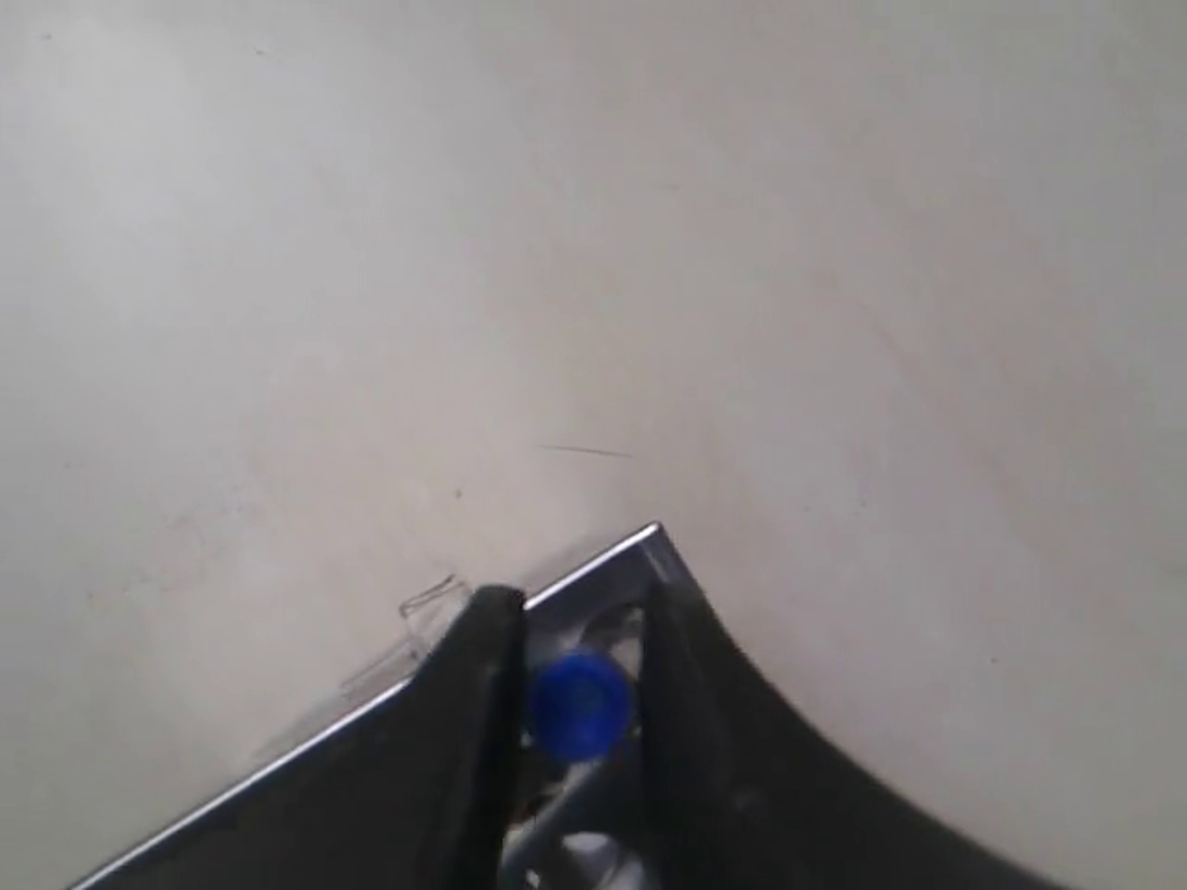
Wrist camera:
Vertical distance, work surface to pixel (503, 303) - 0.0 in
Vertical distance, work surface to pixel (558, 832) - 3.5 in
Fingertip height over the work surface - 4.8 in
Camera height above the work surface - 9.7 in
